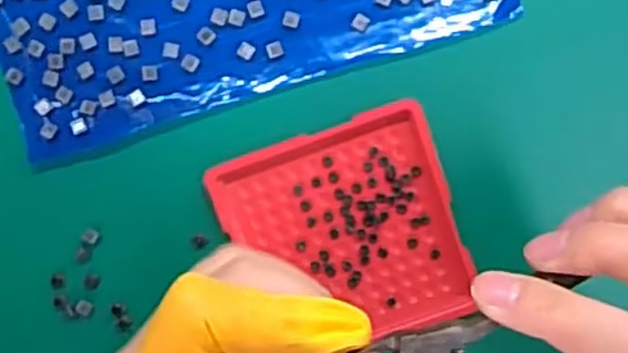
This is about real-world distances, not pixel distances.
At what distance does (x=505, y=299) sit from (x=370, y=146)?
16.1 cm

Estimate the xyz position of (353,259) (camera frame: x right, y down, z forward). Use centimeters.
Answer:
(1.9, 3.8, 35.3)

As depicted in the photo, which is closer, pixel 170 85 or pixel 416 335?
pixel 416 335

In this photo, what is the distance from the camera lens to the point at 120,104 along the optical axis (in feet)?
1.164

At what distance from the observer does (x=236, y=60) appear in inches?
13.82

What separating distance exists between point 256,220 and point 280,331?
0.173 metres

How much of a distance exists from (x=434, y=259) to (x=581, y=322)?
0.166 m

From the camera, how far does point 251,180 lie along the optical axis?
1.160ft

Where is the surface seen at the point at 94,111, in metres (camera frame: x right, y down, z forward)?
(-0.097, -0.029, 0.354)

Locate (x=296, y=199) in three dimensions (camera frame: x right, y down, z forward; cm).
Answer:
(-0.8, 1.1, 35.5)

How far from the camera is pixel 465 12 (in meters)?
0.346

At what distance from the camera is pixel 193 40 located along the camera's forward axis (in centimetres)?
35.0

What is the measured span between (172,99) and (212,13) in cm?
4.2

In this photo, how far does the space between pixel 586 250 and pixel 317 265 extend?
16.8cm

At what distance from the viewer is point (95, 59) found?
353mm

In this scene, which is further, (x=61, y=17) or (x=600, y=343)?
(x=61, y=17)

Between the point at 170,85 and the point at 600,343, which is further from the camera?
the point at 170,85

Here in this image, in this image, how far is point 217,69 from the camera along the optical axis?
13.86 inches

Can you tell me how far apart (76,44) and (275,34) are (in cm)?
8.8

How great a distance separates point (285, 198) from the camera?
355mm

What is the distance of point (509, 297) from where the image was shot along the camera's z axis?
19.8 cm
